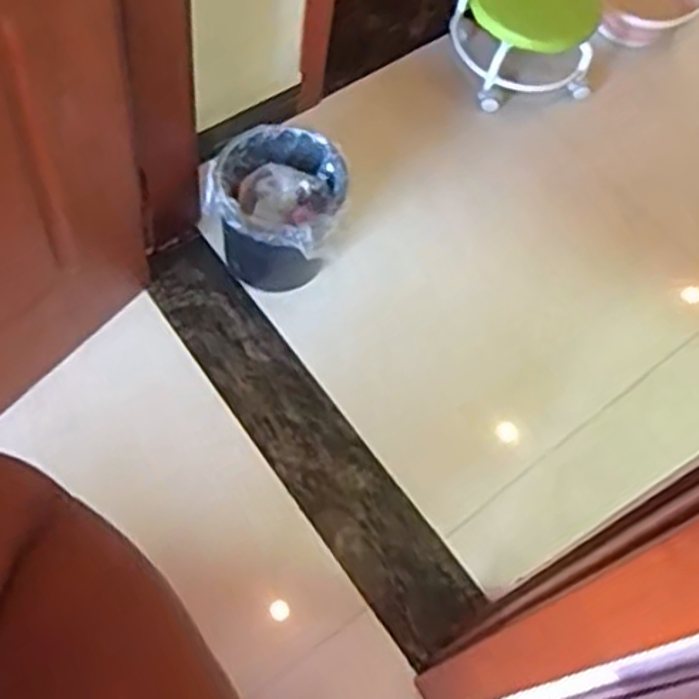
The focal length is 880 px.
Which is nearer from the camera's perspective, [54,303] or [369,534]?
[54,303]

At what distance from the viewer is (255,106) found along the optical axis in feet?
5.065

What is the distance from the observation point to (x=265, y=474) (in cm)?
138.7

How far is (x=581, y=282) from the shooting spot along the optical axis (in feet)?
5.501

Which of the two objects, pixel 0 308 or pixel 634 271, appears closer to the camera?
pixel 0 308

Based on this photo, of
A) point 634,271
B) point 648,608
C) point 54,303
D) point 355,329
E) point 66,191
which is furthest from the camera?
point 634,271

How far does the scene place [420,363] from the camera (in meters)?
1.542

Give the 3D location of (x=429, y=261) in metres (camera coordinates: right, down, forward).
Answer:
(0.143, -0.165, 1.613)

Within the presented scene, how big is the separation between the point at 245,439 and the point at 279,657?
309mm

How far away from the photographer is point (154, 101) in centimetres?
111.8

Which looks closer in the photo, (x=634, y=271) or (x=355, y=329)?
(x=355, y=329)

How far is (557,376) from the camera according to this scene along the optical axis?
5.136 ft

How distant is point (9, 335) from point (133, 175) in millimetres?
286

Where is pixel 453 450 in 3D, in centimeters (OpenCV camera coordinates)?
(16.3, 15.5, 147.6)

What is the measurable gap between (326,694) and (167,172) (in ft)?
2.610

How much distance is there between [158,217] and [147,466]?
1.377 feet

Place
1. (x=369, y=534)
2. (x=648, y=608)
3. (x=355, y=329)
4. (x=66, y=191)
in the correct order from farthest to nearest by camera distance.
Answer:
1. (x=355, y=329)
2. (x=369, y=534)
3. (x=66, y=191)
4. (x=648, y=608)

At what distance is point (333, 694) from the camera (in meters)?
1.317

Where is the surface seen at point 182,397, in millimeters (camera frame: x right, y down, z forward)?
(-268, 74, 1410)

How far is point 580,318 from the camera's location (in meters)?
1.638

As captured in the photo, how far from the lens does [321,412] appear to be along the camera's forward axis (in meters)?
1.435

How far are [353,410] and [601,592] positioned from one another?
32.19 inches

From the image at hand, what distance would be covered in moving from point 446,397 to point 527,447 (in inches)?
5.88
